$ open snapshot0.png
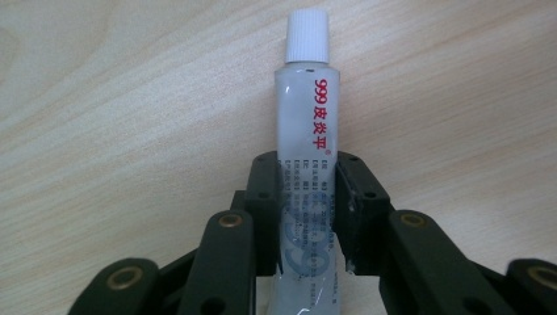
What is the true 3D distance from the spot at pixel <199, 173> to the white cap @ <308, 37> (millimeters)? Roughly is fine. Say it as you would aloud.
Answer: sixty-five millimetres
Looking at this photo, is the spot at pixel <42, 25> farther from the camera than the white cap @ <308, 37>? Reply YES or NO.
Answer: YES
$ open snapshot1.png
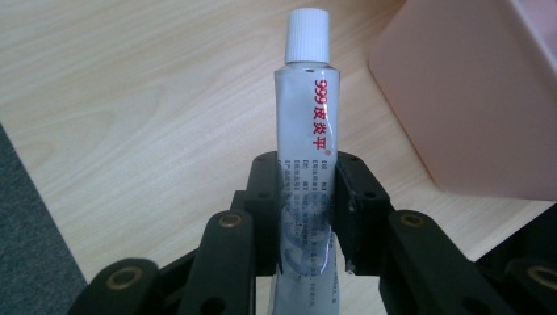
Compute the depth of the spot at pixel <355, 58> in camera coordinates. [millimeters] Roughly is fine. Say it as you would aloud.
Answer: two hundred forty-six millimetres
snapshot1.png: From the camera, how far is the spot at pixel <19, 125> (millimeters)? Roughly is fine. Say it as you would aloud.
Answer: two hundred seven millimetres
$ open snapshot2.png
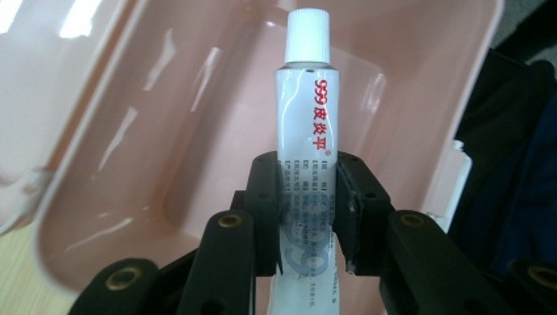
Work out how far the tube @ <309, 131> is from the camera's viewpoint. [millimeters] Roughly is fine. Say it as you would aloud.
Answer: ninety-four millimetres
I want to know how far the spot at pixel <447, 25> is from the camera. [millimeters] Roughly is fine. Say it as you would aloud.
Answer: one hundred sixty-eight millimetres
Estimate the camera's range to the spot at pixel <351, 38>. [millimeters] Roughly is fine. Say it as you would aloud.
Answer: two hundred forty-one millimetres
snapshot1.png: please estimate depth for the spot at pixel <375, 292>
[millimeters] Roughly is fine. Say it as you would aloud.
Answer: two hundred twenty-seven millimetres
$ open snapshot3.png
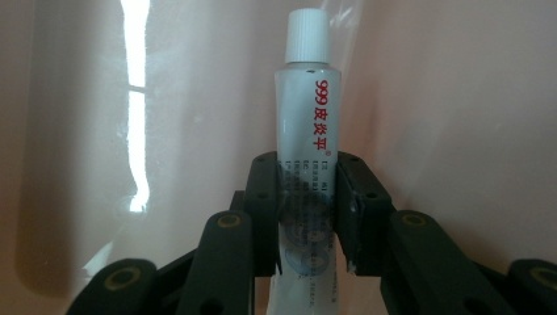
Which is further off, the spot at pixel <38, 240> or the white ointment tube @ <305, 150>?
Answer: the spot at pixel <38, 240>
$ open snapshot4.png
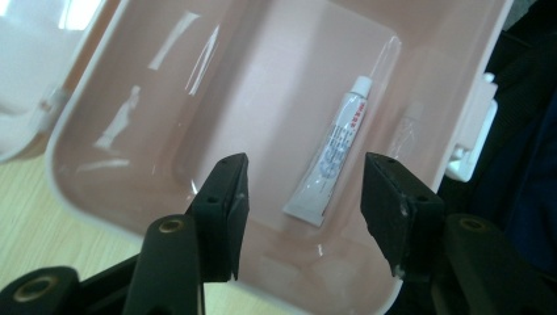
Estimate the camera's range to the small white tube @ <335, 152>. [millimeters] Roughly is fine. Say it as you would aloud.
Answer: two hundred forty-two millimetres
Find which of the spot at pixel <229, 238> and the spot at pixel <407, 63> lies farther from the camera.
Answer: the spot at pixel <407, 63>
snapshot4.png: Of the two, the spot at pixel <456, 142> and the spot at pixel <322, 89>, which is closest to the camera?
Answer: the spot at pixel <456, 142>
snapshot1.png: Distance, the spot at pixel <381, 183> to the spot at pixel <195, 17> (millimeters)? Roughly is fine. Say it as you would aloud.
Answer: two hundred five millimetres
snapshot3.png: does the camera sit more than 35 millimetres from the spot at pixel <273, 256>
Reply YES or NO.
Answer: YES
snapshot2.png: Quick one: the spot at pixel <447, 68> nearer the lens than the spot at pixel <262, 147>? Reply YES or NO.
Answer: YES
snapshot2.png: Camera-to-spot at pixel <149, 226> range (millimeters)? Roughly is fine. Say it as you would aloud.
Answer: two hundred twenty-three millimetres
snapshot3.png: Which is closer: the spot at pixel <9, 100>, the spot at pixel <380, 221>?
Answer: the spot at pixel <380, 221>
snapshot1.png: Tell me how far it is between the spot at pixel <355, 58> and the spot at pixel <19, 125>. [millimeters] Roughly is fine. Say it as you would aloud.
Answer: two hundred sixty-six millimetres
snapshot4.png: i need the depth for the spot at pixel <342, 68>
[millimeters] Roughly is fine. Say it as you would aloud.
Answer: two hundred fifty-four millimetres
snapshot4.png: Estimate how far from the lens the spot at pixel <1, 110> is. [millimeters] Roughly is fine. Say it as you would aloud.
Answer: one hundred forty-six millimetres
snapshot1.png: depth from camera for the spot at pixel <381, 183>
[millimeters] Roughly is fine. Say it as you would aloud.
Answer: two hundred thirty-eight millimetres
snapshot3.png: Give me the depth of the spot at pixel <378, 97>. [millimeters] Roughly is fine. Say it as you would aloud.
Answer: one hundred thirty-five millimetres
